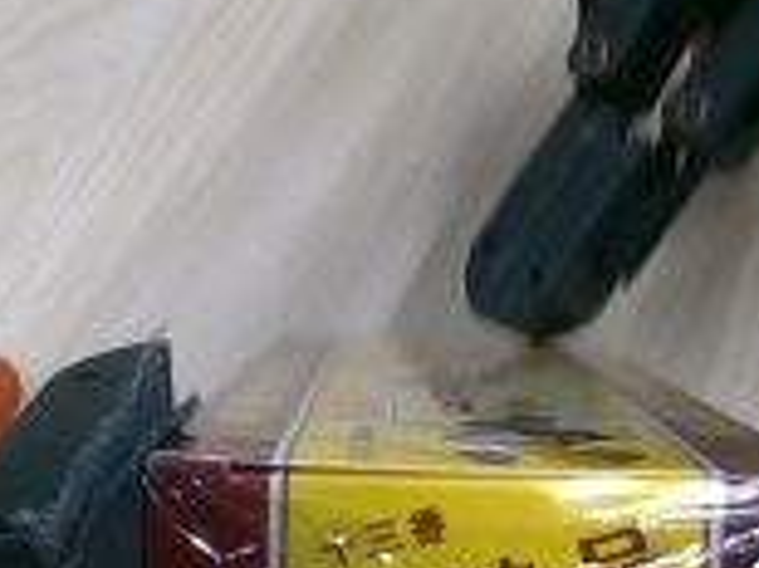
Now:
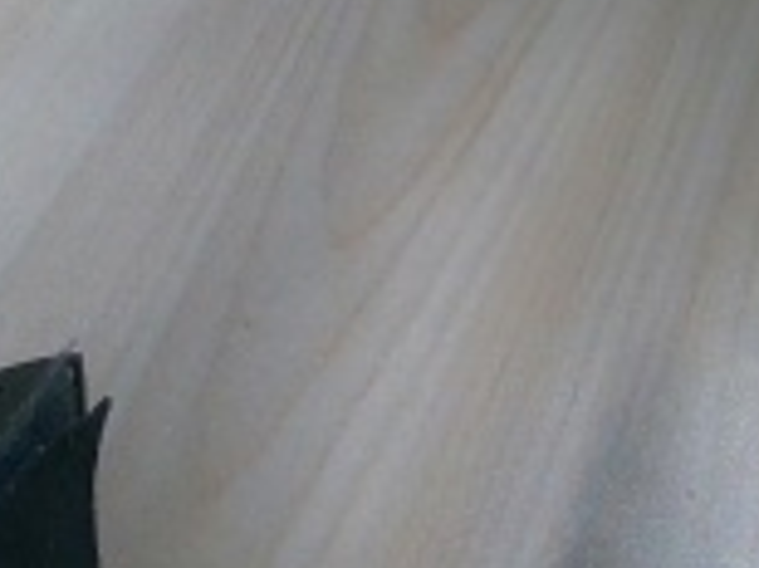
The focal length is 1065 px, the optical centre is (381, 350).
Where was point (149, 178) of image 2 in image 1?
out of view
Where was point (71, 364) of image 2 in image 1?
on the gripper
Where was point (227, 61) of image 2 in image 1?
out of view
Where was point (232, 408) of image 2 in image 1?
out of view
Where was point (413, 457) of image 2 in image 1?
out of view
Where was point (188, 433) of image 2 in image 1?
out of view
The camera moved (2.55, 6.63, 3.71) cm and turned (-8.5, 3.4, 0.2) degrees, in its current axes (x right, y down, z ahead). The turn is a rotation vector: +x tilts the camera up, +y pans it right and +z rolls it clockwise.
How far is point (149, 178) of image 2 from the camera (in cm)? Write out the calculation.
Match in image 1: out of view, so can't triangulate
Depth by eye ≈ 14.8 cm
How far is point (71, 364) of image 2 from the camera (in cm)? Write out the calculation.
Match in image 1: it moves with the camera, so can't triangulate
Depth by eye ≈ 9.0 cm
